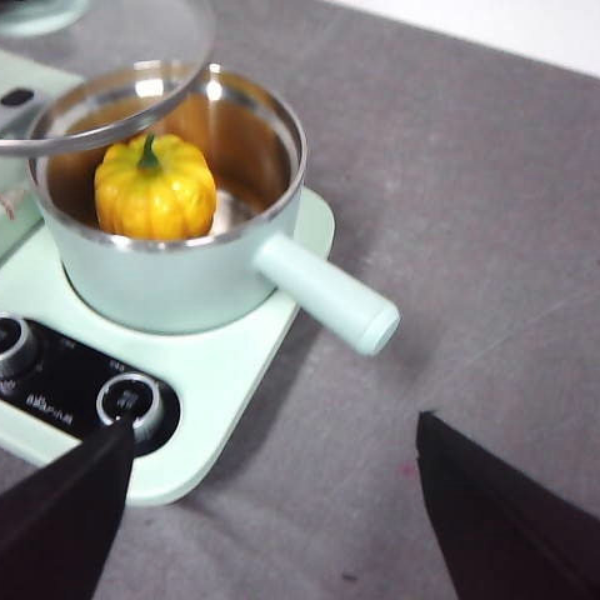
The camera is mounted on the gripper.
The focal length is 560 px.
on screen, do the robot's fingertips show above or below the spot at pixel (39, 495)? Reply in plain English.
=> In the 2D image, the robot's fingertips are above the spot at pixel (39, 495).
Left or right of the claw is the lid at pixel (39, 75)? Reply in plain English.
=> For alignment with the lid at pixel (39, 75), the direction of travel is left.
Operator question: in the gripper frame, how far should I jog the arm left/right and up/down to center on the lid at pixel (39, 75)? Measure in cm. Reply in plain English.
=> In the gripper's frame, pointing the fingers straight at the lid at pixel (39, 75) calls for a shift of 18.1 cm to the left and 7.4 cm up.
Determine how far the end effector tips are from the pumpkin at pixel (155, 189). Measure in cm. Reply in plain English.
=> The gap from the gripper tips to the pumpkin at pixel (155, 189) is around 25.6 cm.
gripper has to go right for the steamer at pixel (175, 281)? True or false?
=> false
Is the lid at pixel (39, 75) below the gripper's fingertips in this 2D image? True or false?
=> False.
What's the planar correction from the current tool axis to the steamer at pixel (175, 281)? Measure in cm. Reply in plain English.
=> Aligning the claw with the steamer at pixel (175, 281) in gripper coordinates takes 5.3 cm to the left and 2.9 cm down.
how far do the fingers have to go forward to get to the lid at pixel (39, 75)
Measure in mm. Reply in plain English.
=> The fingertips would draw level with the lid at pixel (39, 75) after a forward move of 367 mm.
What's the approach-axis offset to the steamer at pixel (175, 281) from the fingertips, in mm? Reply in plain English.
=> The along-axis distance from the fingertips to the steamer at pixel (175, 281) works out to 180 mm.
